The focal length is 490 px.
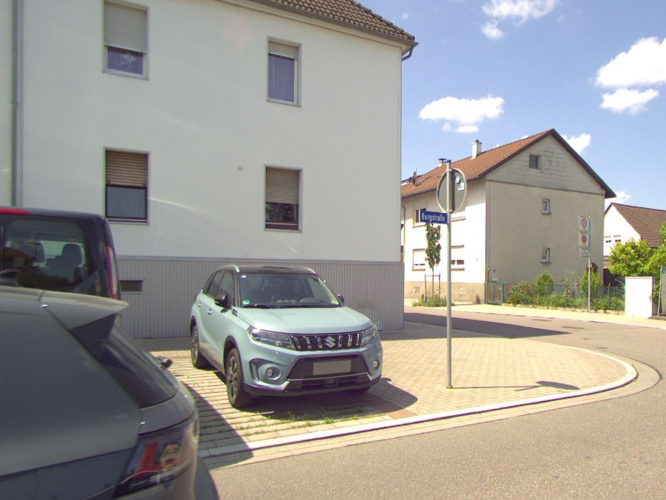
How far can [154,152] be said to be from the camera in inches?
443

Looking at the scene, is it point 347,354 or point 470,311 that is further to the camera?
point 470,311

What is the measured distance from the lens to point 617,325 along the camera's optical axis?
49.5ft

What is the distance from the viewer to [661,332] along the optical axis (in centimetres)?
1313

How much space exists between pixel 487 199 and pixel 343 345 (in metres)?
24.6

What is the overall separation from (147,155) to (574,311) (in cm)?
1800

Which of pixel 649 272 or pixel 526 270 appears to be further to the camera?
pixel 526 270

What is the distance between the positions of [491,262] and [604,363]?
20.2 m

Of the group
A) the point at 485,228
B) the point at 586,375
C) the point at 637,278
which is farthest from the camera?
the point at 485,228

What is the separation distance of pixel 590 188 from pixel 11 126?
31.5 metres

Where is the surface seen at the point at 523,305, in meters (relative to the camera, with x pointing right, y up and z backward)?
(9.64, -2.68, -23.98)

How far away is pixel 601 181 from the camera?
103 feet

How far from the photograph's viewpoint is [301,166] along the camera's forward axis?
12.7 metres

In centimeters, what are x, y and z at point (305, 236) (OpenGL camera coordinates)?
(-68, 33, -1262)

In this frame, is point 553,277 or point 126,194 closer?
point 126,194

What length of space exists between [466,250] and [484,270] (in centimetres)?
188

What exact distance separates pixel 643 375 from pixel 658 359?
6.17 ft

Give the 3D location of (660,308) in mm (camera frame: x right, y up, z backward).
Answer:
(12909, -2194, -18147)

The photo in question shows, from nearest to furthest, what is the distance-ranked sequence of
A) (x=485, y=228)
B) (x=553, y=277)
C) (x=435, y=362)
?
(x=435, y=362) < (x=485, y=228) < (x=553, y=277)

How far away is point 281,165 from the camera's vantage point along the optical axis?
12446 mm

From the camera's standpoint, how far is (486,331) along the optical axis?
13.9 m

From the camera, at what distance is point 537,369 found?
25.6ft

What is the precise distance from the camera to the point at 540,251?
29.9 metres
